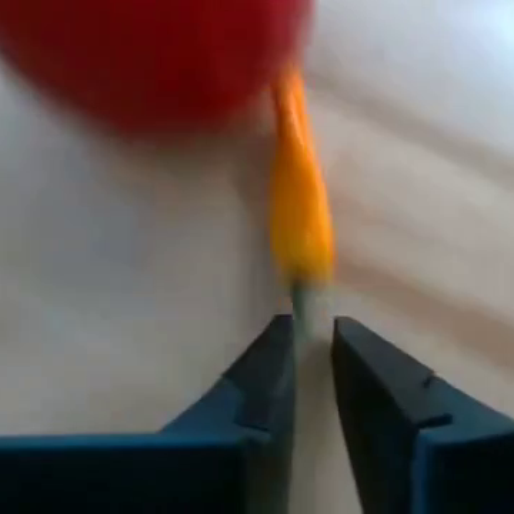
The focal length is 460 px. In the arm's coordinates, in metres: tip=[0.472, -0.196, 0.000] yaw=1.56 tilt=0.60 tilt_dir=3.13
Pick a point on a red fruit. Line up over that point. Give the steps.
Red fruit: at (160, 64)
Going straight down, the gripper lands at: (322, 338)
Offset right in the picture ≈ -0.030 m
Offset up in the picture ≈ 0.043 m
Picture right, in the arm's axes = (cos(yaw), sin(yaw)) = (cos(1.56), sin(1.56)) = (0.011, 1.000)
Picture up, in the arm's axes = (-sin(yaw), cos(yaw)) = (-1.000, 0.011)
Move = offset right · picture right + offset up · picture up = -0.030 · (0.011, 1.000) + 0.043 · (-1.000, 0.011) = (-0.043, -0.030) m
New position = tip + move = (0.472, -0.196) + (-0.043, -0.030) = (0.429, -0.226) m
Distance to move = √((-0.043)² + (-0.030)²) = 0.052 m
Lined up already (within 0.02 m)? 0.052 ≥ 0.02, so no
